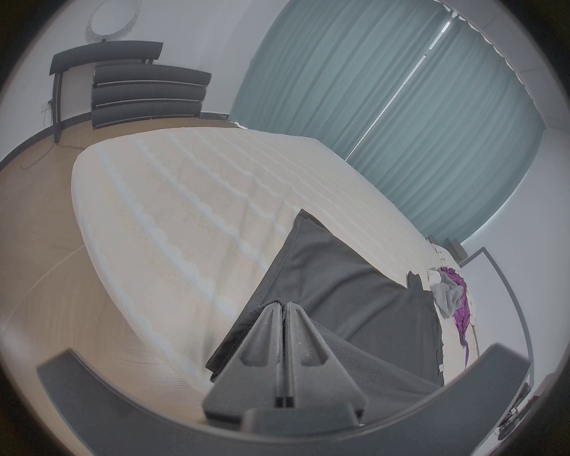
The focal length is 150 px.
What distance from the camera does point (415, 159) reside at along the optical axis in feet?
3.750

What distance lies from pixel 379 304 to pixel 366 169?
1.516 metres

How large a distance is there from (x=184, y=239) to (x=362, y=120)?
5.639 feet

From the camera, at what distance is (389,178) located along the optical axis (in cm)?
134.6

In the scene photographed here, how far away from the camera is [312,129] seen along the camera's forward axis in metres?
1.454

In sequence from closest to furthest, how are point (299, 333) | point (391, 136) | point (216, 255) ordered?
point (299, 333), point (216, 255), point (391, 136)

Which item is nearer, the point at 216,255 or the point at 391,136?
the point at 216,255

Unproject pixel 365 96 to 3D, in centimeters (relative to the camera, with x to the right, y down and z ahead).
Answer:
(77.4, -125.1, 107.6)

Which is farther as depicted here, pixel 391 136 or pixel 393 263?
pixel 391 136

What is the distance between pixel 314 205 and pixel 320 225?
0.080m

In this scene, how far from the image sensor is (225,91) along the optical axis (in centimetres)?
151.3

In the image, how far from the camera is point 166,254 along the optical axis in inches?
5.84

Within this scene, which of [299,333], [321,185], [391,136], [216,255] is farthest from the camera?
[391,136]

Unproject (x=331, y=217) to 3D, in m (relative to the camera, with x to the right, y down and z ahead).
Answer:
(0.120, -0.027, 0.386)

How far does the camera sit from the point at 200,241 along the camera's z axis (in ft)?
0.590

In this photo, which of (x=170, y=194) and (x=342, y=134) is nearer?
(x=170, y=194)

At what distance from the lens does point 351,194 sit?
0.614 m

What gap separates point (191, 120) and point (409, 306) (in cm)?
237.0

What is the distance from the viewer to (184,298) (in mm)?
133

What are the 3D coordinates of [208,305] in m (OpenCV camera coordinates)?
(-0.080, 0.081, 0.141)

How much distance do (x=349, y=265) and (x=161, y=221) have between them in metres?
0.320

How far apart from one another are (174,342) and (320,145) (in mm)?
1323

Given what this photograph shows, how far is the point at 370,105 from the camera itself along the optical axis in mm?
1103
